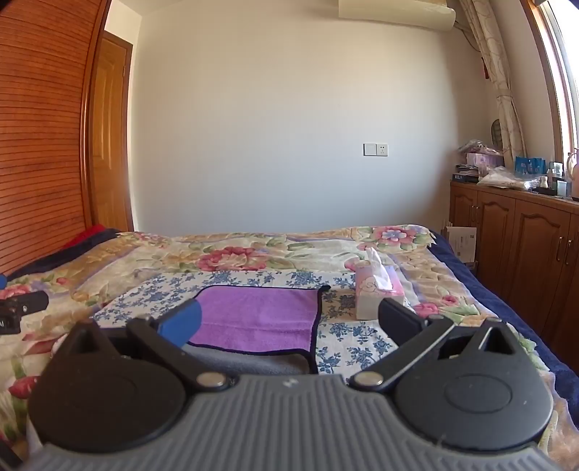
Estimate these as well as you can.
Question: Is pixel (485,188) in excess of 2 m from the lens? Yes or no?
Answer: No

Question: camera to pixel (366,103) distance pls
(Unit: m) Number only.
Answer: 1.52

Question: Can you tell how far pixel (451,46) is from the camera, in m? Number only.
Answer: 1.31

